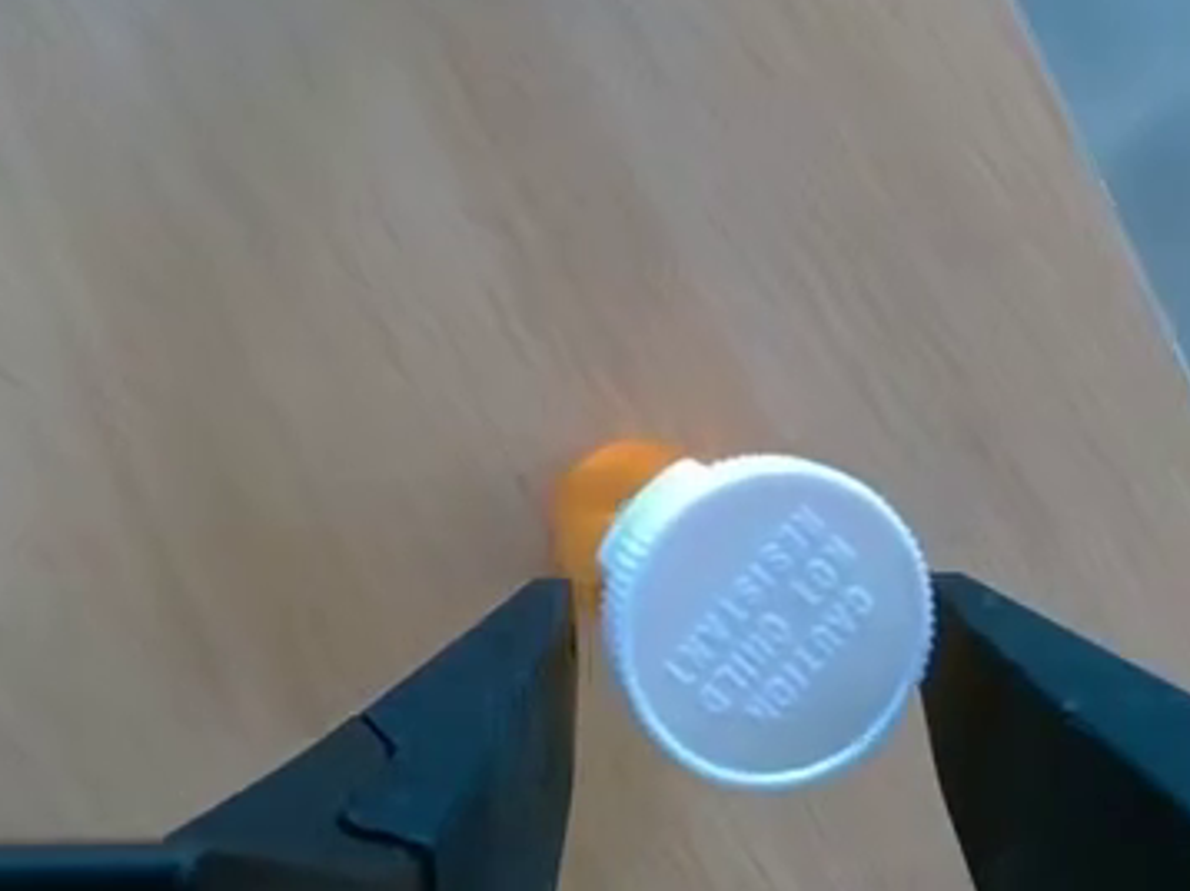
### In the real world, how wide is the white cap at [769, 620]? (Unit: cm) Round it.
Looks like 3 cm.

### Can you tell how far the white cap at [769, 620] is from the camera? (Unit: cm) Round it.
Approximately 9 cm.

